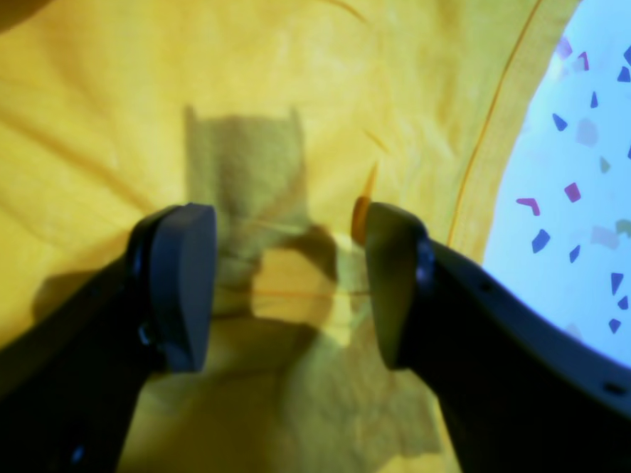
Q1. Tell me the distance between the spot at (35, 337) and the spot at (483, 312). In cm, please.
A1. 7.6

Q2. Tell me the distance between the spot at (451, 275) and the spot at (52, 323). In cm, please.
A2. 7.5

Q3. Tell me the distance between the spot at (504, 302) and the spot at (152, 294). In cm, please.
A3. 6.7

